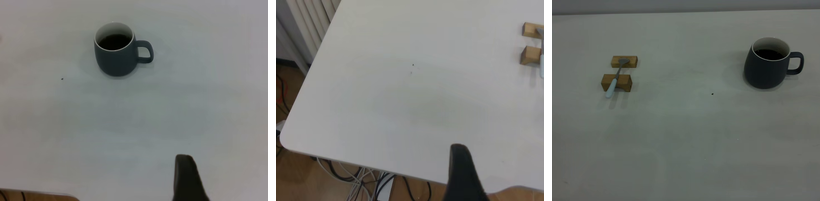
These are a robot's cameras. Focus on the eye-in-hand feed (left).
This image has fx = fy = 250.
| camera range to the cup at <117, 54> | 521 mm |
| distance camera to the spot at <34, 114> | 540 mm |
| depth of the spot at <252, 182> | 461 mm |
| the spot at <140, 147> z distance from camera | 498 mm |
